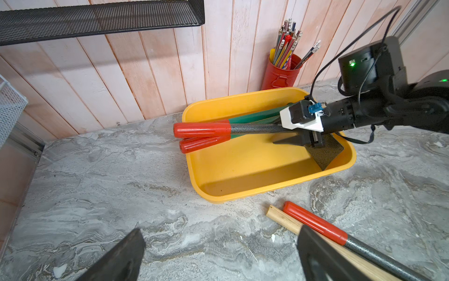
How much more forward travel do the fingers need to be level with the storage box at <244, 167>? 25.0cm in the pointing direction.
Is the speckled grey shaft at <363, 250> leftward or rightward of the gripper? Right, as far as I can tell.
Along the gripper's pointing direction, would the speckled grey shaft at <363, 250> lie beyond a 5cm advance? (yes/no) yes
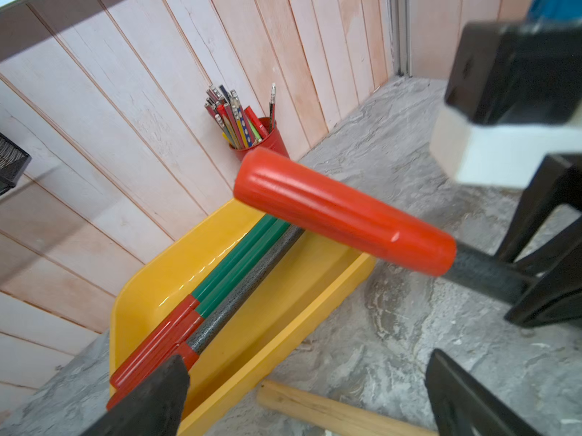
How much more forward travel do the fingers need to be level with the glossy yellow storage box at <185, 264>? 27.0cm in the pointing direction.
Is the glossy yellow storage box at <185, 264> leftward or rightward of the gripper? Left, as far as I can tell.
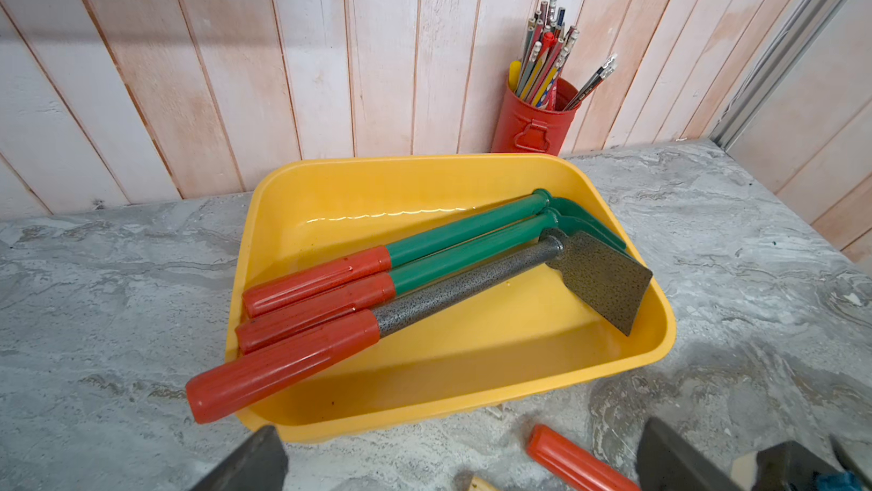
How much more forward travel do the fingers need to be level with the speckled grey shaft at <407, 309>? 16.0cm in the pointing direction.
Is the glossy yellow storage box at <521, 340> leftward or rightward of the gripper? Right, as far as I can tell.
